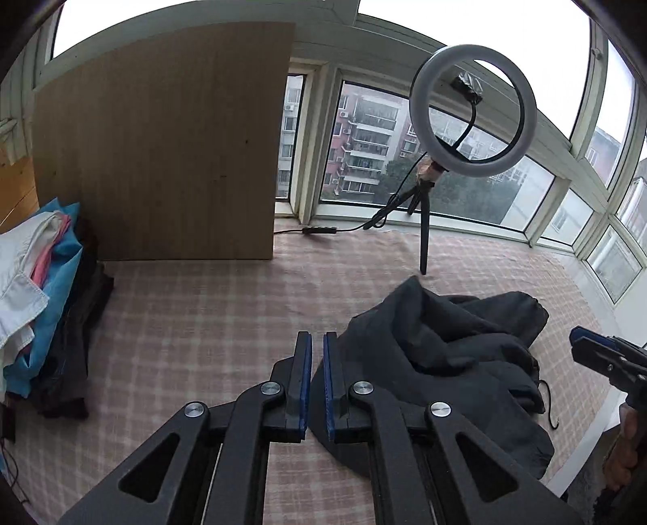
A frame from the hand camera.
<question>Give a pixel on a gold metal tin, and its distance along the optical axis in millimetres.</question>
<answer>no gold metal tin in view</answer>
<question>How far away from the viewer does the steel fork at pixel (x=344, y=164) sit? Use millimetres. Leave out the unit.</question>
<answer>not in the image</answer>
